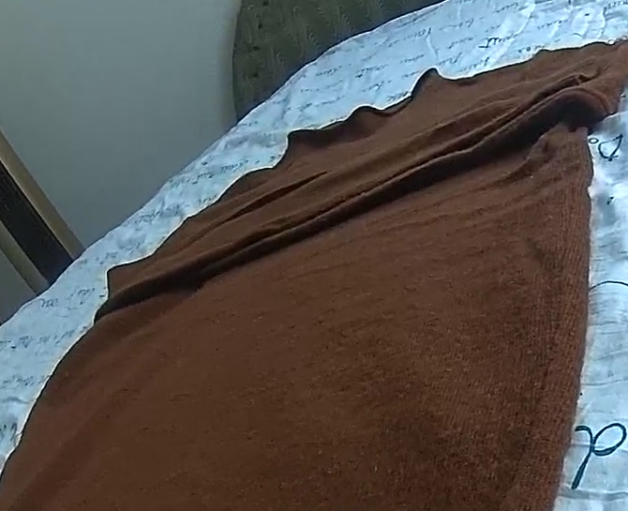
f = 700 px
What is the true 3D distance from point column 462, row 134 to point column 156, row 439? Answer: 0.27 metres
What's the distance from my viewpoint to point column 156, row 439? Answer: 0.32 metres
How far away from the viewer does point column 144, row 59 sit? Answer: 1.44 metres
